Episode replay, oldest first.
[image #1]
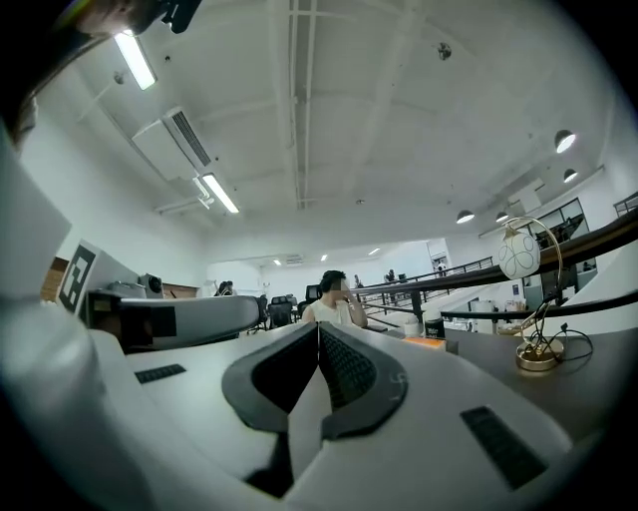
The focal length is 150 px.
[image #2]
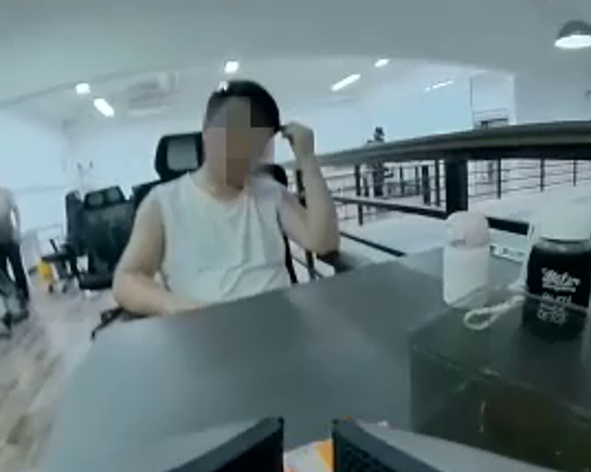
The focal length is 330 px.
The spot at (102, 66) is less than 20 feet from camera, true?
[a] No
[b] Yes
[b] Yes
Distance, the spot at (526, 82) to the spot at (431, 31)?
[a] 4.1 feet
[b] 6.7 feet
[b] 6.7 feet
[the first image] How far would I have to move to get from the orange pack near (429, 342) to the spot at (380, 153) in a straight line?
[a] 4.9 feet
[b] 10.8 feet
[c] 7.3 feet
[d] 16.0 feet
[b] 10.8 feet
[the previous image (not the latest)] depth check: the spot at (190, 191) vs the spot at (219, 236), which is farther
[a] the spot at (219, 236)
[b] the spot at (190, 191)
[a] the spot at (219, 236)
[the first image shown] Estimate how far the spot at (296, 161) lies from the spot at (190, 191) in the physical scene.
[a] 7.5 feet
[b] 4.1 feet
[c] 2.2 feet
[a] 7.5 feet
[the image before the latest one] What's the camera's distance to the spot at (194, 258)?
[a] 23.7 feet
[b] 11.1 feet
[b] 11.1 feet
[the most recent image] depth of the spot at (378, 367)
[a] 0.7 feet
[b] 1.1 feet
[b] 1.1 feet
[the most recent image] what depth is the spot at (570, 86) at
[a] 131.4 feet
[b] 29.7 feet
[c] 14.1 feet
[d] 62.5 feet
[c] 14.1 feet
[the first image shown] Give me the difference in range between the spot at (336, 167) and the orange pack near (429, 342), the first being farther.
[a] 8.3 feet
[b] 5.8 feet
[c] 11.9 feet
[a] 8.3 feet
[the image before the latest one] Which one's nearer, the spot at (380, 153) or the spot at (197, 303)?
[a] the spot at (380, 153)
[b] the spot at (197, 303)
[b] the spot at (197, 303)
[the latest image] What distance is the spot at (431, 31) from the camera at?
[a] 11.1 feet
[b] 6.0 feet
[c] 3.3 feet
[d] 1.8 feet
[a] 11.1 feet
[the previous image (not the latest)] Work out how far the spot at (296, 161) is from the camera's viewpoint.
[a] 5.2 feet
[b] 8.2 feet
[b] 8.2 feet
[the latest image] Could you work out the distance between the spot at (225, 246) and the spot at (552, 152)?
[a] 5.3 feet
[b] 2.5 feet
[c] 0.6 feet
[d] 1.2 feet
[b] 2.5 feet
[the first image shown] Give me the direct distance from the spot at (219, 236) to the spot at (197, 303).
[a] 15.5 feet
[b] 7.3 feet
[a] 15.5 feet
